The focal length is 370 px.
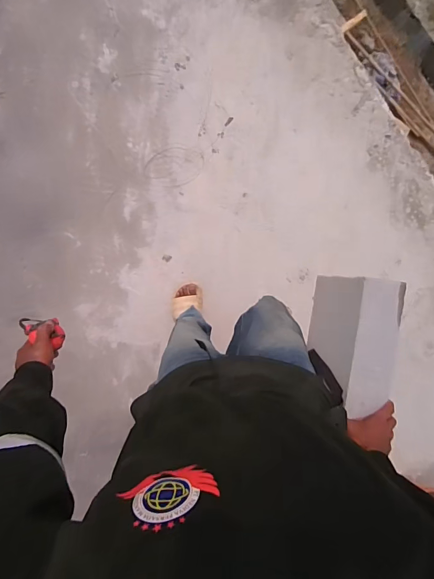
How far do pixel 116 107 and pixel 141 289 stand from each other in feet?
2.30

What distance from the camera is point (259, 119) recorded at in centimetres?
145.4

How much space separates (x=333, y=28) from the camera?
58.45 inches

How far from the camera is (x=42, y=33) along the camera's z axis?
134.3cm

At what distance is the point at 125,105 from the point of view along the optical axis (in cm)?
141.7

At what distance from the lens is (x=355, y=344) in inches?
29.38

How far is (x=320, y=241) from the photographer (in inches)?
60.36

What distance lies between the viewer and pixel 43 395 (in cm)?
57.1

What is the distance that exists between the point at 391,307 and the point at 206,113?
3.520ft

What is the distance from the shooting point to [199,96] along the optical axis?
4.703ft

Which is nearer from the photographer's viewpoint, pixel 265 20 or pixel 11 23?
pixel 11 23

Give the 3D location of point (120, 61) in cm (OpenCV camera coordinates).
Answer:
(-36.4, -85.8, 139.7)

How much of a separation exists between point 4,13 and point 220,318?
4.452ft

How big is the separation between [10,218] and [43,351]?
99.5 centimetres

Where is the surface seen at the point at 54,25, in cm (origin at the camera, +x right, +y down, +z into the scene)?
(-58.6, -95.4, 134.4)

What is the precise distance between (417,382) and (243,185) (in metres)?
1.14

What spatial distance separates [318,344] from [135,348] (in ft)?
2.85

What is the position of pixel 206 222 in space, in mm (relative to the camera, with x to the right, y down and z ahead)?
(-43, -270, 1500)

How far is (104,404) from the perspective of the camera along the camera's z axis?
59.16 inches
